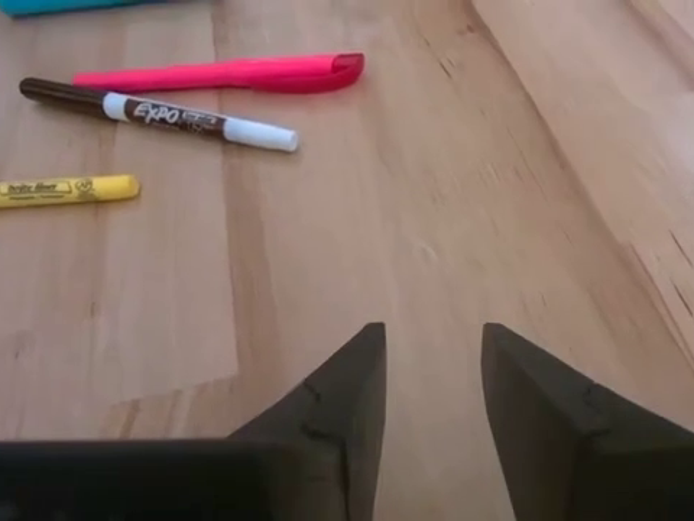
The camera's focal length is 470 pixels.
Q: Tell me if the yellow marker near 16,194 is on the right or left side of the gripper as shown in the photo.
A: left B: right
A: A
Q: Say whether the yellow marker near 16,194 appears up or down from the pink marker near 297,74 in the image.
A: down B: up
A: A
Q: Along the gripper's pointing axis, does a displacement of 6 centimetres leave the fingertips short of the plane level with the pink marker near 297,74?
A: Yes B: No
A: A
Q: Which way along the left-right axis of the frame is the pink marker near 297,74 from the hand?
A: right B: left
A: B
